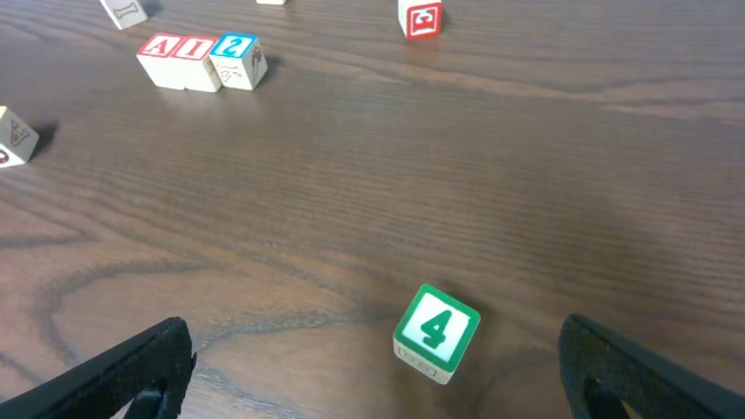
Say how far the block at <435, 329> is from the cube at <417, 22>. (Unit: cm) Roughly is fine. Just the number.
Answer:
26
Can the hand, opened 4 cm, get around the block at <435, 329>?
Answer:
yes
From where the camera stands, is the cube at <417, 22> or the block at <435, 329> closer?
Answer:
block
